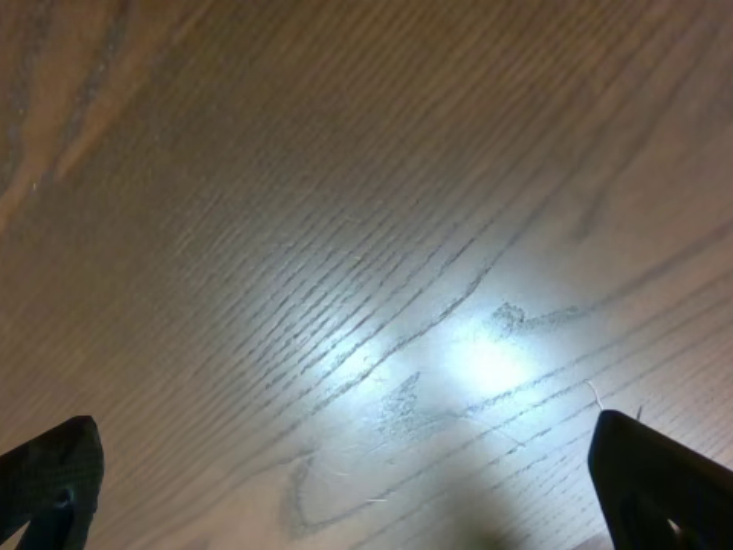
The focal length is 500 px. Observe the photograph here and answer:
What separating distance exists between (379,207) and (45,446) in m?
0.163

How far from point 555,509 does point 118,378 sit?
0.255 metres

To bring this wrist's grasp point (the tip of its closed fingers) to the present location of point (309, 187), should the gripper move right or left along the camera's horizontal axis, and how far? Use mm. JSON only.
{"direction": "left", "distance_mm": 20}

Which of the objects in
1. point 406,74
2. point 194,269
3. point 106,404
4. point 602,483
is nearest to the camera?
point 602,483

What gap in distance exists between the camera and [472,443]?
272 mm

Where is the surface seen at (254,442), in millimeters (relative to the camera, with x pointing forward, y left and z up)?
(262, 60, -89)

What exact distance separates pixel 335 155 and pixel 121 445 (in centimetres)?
19.1

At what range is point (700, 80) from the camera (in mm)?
208

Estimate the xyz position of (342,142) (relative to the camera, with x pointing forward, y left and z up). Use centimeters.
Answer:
(20.7, 1.0, 5.5)

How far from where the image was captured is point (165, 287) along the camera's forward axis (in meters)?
0.226

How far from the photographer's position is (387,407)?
10.19 inches

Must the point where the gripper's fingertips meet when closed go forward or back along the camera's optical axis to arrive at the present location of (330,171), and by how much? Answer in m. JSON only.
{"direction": "forward", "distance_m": 0.117}

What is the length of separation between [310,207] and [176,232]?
2.41 inches

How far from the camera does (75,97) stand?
193mm

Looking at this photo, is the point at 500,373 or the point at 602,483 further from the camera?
the point at 500,373

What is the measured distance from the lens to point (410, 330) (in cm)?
24.3

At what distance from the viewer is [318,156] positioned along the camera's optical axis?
0.209 meters

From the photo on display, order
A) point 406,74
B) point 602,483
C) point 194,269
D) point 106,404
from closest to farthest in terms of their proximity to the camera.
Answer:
point 602,483 < point 406,74 < point 194,269 < point 106,404

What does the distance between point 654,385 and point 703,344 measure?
31 mm

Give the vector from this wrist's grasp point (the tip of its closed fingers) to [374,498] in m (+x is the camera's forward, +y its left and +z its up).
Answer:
(0.187, -0.009, -0.093)

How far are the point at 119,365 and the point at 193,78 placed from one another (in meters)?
0.142

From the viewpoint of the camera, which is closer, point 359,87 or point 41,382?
point 359,87

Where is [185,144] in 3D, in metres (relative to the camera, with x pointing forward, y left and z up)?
(0.203, 0.076, 0.055)

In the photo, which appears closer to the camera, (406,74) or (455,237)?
(406,74)

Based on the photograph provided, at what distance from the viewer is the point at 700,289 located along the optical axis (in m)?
0.245

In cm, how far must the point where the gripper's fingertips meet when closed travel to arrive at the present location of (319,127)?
14.6

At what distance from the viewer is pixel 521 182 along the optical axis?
8.62 inches
